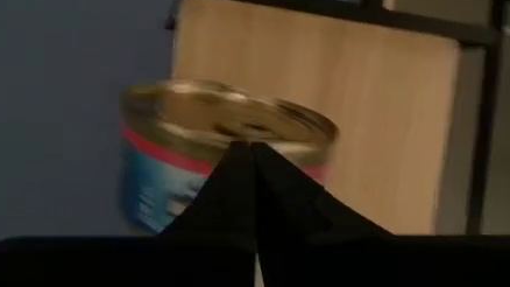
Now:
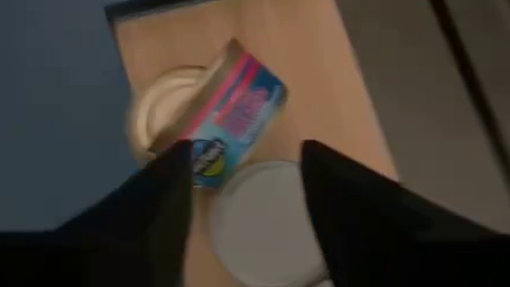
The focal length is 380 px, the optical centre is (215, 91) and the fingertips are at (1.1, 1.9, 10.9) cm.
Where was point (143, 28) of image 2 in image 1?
[218, 10]
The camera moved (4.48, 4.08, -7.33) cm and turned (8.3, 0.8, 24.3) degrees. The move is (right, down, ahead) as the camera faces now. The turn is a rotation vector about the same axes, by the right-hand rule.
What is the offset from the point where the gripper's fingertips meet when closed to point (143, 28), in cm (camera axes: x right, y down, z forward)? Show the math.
Same point in image 1: (218, 10)
Lens distortion: small
Corrected for the turn = (218, 10) rotated by (-8.3, -0.8, -24.3) degrees = (191, 71)
Parallax in x = 191 - 143 = 48 px
Pixels from centre = 191 - 215 = -24 px
Depth = (focal length * move right - pixels from centre * move ahead) / parallax = (380 * 4.48 - (-24) * (-7.33)) / 48 = (1702.4 - 175.92) / 48 = 1526.48 / 48 = 31.8 cm
Right of the camera = (x - centre x) * depth / focal length = (143 - 215) * 31.8 / 380 = -6.0 cm
Down from the camera = (y - centre y) * depth / focal length = (28 - 91) * 31.8 / 380 = -5.3 cm
Offset = (right, down, depth) - fingertips = (-6.0, -5.3, 31.8) - (1.1, 1.9, 10.9) = (-7.1, -7.2, 20.9) cm
Is that point where the fingertips would close? no
